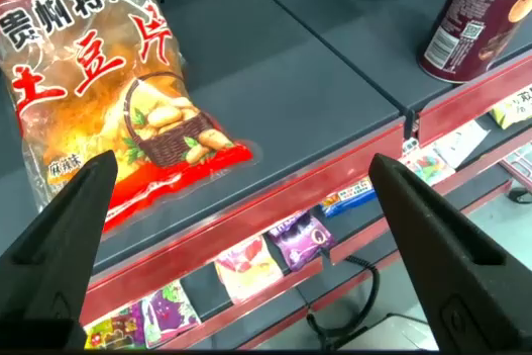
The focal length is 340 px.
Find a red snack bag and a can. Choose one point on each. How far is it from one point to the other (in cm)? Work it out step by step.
Red snack bag: pixel (83, 42), depth ≈ 26.4 cm
Can: pixel (482, 14), depth ≈ 28.4 cm
Gap across the image ≈ 33.2 cm
Depth gap = 28.4 − 26.4 = 2.0 cm
Total distance = √(gap across the image² + depth gap²) = √(33.2² + 2.0²) = 33.3 cm
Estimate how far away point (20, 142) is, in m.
0.348
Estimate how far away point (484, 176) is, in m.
1.182
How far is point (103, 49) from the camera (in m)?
0.262
